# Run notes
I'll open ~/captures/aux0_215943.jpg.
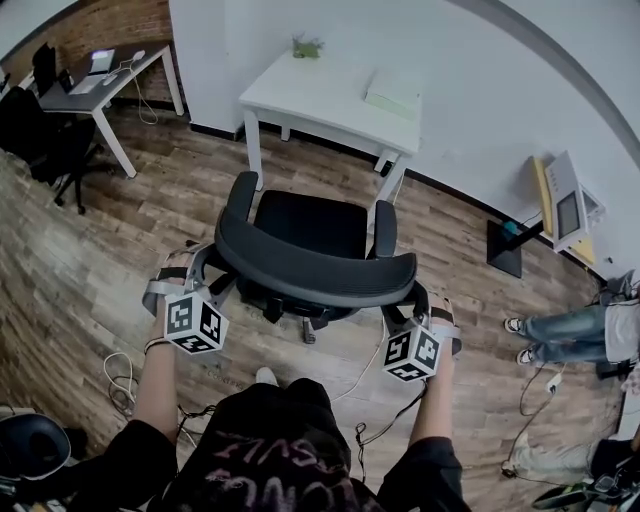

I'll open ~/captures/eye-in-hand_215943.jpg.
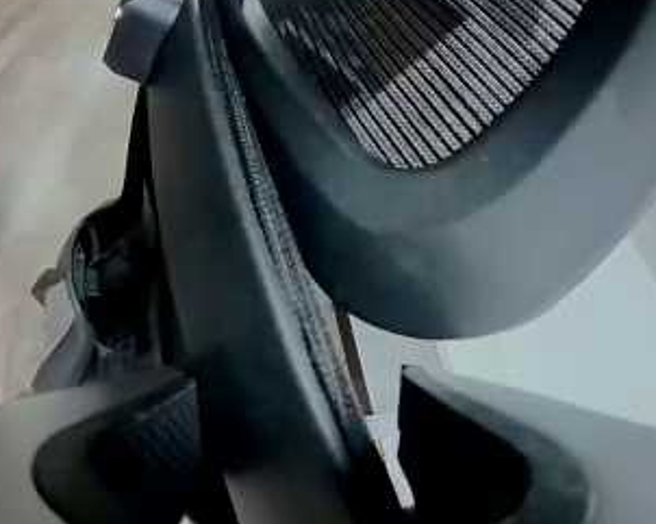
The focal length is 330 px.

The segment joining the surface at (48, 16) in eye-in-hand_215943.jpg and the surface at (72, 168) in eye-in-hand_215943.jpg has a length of 1.048 meters.
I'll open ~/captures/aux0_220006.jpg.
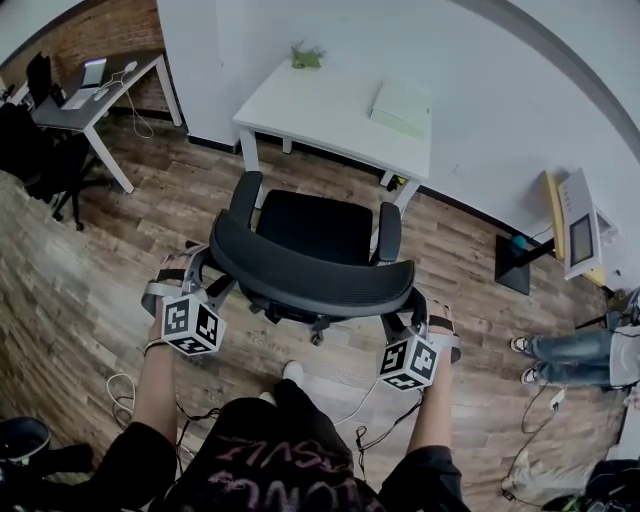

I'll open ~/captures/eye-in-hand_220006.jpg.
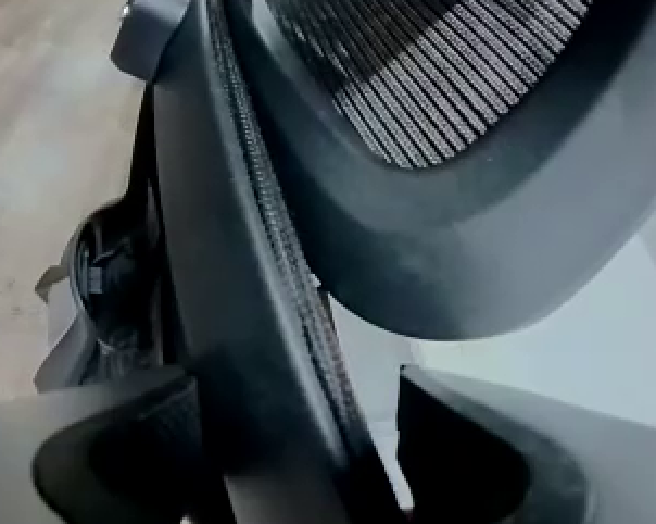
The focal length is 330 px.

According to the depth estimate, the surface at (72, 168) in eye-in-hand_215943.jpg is 1.005 meters from the camera.
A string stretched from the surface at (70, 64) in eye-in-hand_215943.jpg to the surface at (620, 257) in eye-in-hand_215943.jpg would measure 2.468 meters.
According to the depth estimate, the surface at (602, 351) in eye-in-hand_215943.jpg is 0.969 meters from the camera.
